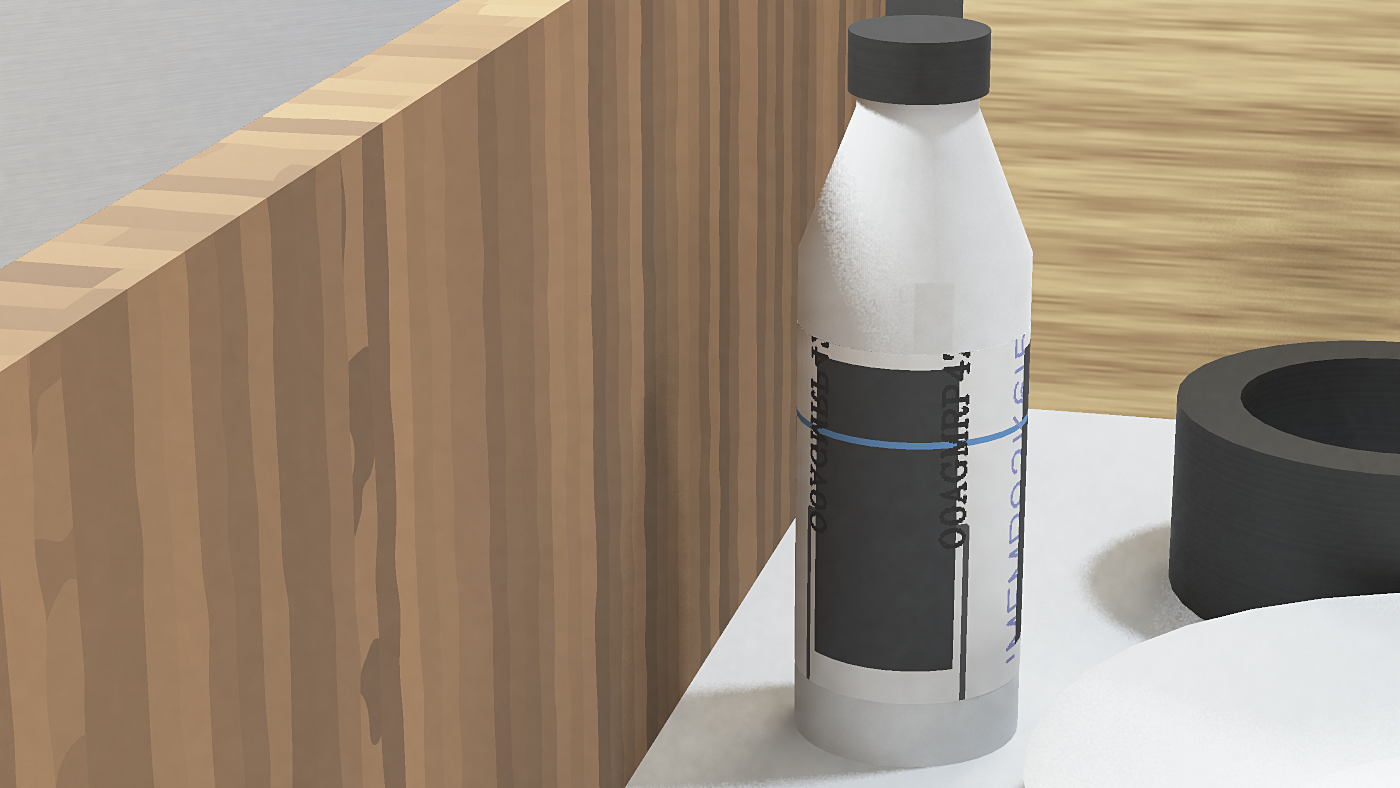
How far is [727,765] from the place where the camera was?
673 millimetres

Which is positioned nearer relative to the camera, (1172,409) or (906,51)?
(906,51)

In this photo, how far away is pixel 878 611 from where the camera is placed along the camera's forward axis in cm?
66.2

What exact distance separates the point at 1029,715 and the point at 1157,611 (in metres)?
0.073

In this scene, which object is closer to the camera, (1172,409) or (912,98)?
(912,98)

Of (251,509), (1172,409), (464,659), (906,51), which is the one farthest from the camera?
(1172,409)

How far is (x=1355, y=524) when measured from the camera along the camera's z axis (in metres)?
0.715

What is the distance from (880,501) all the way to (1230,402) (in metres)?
0.142

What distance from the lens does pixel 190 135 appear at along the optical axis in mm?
3410

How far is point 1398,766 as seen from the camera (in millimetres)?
662

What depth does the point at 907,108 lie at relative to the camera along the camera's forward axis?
2.096ft

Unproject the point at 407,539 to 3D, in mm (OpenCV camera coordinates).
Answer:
(-48, 24, 508)

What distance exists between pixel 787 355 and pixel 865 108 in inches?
6.22

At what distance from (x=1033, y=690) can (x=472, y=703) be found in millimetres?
200

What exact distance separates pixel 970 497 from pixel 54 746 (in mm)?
307

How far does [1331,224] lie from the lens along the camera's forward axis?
1152 millimetres

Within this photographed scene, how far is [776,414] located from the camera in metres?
0.787

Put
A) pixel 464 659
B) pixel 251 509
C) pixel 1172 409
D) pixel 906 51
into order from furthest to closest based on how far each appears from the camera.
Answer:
pixel 1172 409 → pixel 906 51 → pixel 464 659 → pixel 251 509

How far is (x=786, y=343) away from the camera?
0.793 meters

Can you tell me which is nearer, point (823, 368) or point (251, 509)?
point (251, 509)

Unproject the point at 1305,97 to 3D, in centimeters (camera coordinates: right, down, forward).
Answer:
(22.4, -11.0, 114.0)

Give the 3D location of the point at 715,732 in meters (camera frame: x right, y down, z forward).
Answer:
(0.003, 0.076, 0.689)

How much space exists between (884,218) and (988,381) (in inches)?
1.64
